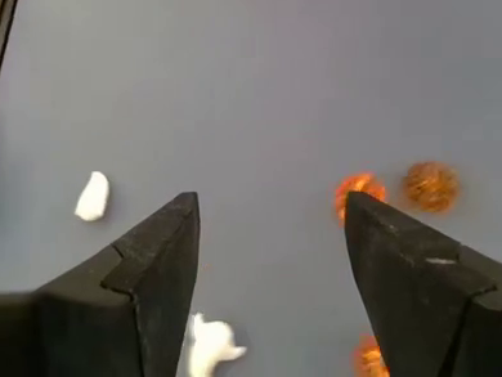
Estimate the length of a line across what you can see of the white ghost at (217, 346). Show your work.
Actual size ~ 2.4 cm
Endpoints: (192, 345), (245, 348)
Size in the image = sqrt((245 - 192)**2 + (348 - 345)**2) = 53 px
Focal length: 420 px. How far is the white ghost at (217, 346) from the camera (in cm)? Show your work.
Depth = focal length * actual size / size in the image = 420 * 2.4 / 53 = 19.0 cm
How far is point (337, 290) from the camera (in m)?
0.188
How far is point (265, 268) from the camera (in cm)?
20.1
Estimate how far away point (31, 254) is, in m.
0.243
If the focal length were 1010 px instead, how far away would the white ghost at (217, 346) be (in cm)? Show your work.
Depth = focal length * actual size / size in the image = 1010 * 2.4 / 53 = 45.7 cm
